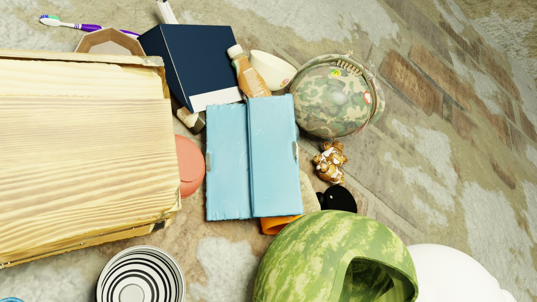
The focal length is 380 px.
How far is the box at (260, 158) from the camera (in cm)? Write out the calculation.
Edge pixels: (254, 98), (254, 218)
Real span ≈ 22.0 cm
Span in pixels = 218 - 98 = 120 px
Depth = focal length * real span / span in pixels = 380 * 22.0 / 120 = 69.7 cm
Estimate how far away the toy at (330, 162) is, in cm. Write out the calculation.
Edge pixels: (334, 140), (334, 184)
Real span ≈ 10.4 cm
Span in pixels = 184 - 140 = 44 px
Depth = focal length * real span / span in pixels = 380 * 10.4 / 44 = 89.8 cm
